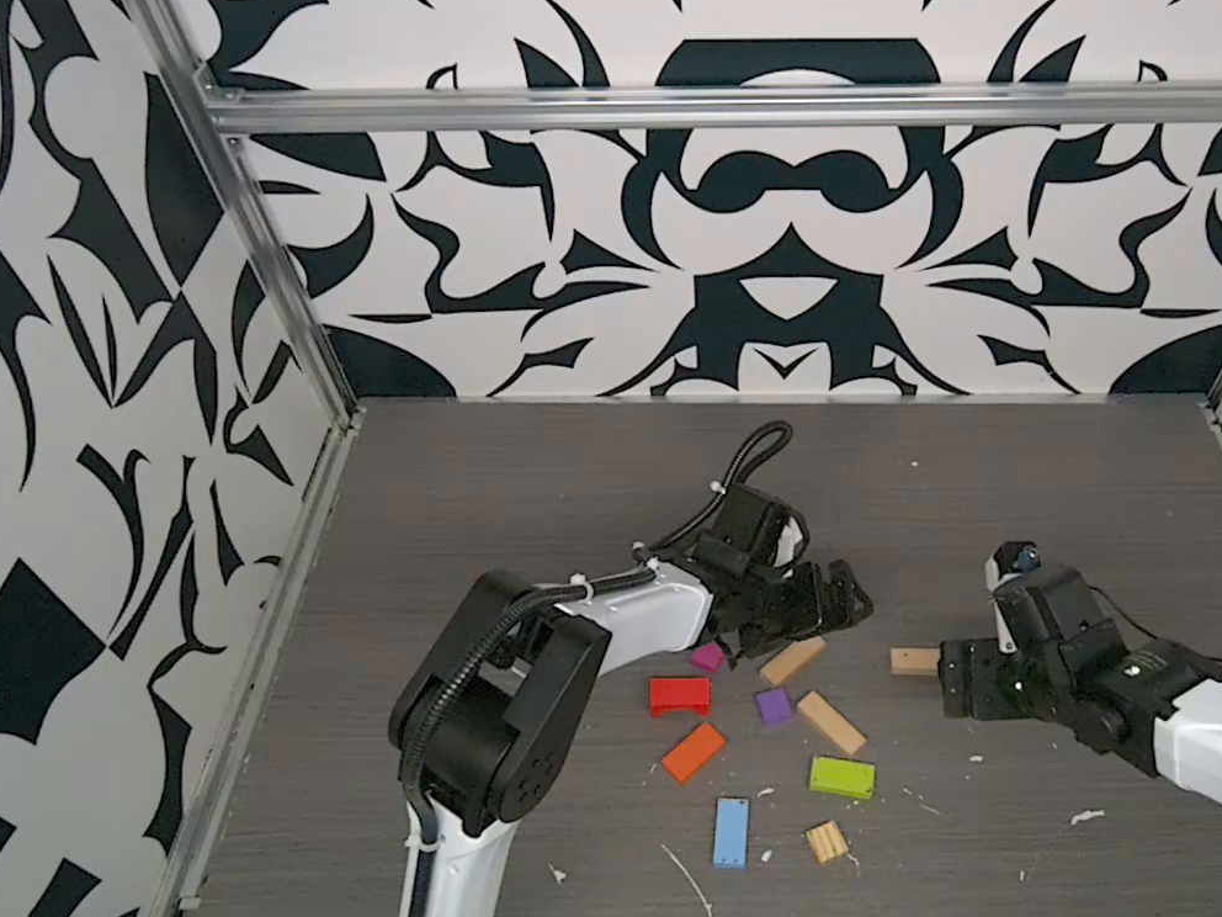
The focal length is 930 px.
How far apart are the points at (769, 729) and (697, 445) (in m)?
0.437
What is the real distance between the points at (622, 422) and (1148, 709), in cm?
82.9
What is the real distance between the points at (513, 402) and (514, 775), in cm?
79.7
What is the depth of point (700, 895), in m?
0.841
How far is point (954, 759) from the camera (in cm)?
91.7
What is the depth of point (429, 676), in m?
0.564
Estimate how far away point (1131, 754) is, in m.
0.610
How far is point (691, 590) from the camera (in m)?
0.719
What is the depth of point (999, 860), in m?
0.861
